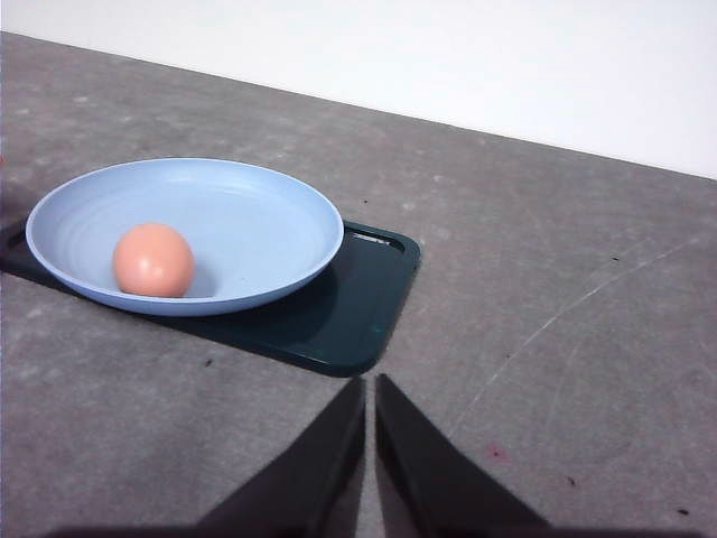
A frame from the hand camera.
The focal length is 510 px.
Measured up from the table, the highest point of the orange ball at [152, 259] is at 0.048 metres.
